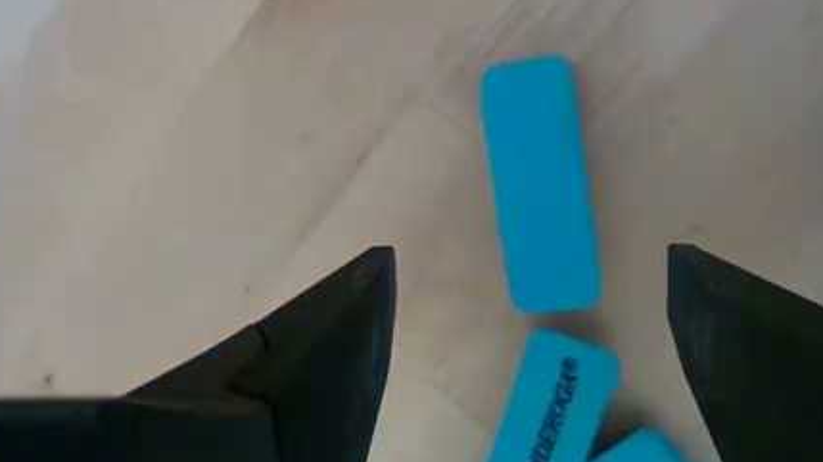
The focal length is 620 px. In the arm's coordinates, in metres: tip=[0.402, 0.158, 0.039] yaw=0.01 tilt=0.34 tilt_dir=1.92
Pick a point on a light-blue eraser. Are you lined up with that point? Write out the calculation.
Light-blue eraser: at (530, 112)
Spot straight below the gripper: (530, 240)
Offset right in the picture ≈ 0.000 m
Offset up in the picture ≈ 0.028 m
Picture right, in the arm's axes = (cos(yaw), sin(yaw)) = (cos(0.01), sin(0.01)) = (1.000, 0.010)
Picture up, in the arm's axes = (-sin(yaw), cos(yaw)) = (-0.010, 1.000)
Move = offset right × picture right + offset up × picture up = 0.000 × (1.000, 0.010) + 0.028 × (-0.010, 1.000) = (0.000, 0.028) m
Target = tip + move = (0.402, 0.158) + (0.000, 0.028) = (0.402, 0.186) m
Distance to move = √(0.000² + 0.028²) = 0.028 m
Lined up (within 0.02 m)? 0.028 ≥ 0.02, so no
